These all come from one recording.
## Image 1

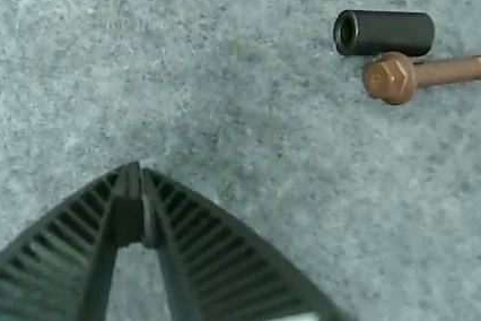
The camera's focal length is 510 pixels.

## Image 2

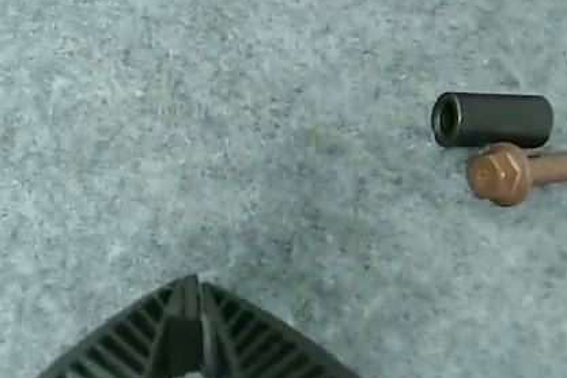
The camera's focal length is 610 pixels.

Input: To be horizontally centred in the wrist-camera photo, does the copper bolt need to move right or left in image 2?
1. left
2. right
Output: 1.
